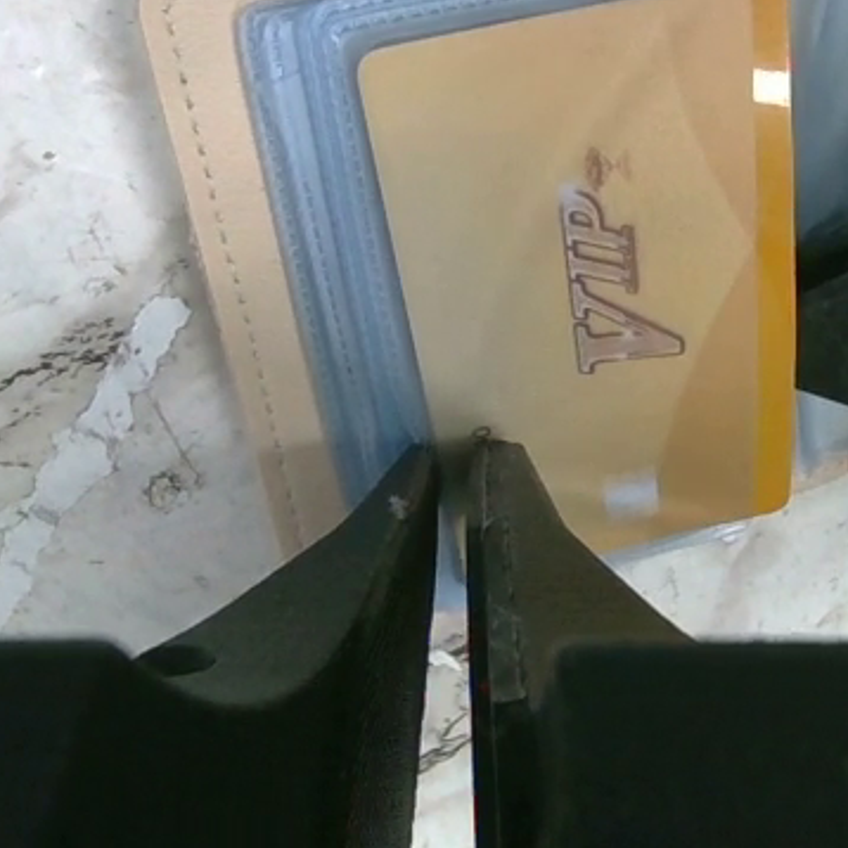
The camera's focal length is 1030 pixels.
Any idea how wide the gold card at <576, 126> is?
5.5 centimeters
